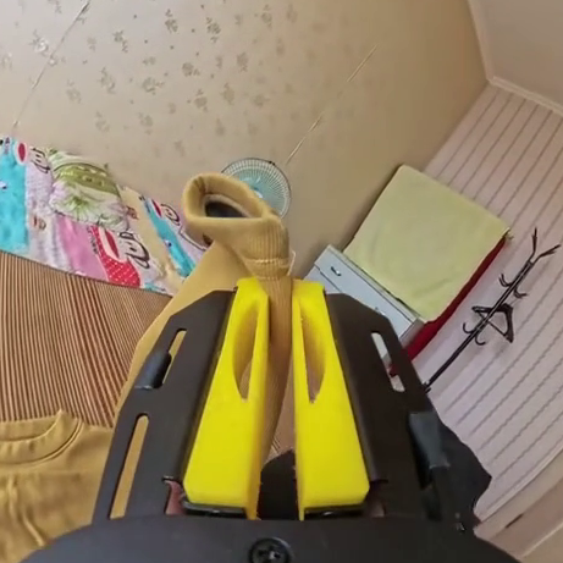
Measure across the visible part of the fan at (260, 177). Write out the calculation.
True size ~ 45.5 cm
Edge pixels: (238, 160), (290, 201)
Size in the image = sqrt((290 - 238)**2 + (201 - 160)**2) = 66 px
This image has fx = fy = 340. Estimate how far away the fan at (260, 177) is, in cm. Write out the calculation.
Distance = focal length * true size / size in the image = 340 * 45.5 / 66 = 234.4 cm
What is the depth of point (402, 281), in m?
3.325
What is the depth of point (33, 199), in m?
1.293
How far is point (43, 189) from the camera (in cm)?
140.6
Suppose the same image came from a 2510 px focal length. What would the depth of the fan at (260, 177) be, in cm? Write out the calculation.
Distance = focal length * true size / size in the image = 2510 * 45.5 / 66 = 1730.4 cm
